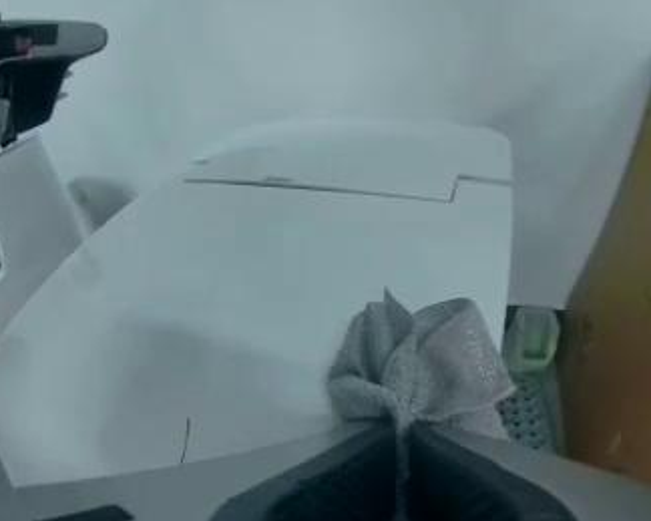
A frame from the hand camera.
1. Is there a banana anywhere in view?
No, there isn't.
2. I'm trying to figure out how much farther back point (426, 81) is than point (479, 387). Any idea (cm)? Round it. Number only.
31
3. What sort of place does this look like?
It looks like a bathroom, with a white toilet against a pale wall.
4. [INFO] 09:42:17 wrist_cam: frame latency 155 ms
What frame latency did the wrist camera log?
The logged frame latency was 155 ms.
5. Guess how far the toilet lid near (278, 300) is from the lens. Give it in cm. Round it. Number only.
19
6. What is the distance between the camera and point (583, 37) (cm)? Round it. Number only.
27
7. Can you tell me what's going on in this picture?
A dark gripper is holding a bunched grey cloth against a smooth white surface that looks like a closed toilet lid, with a brown surface off to the right.
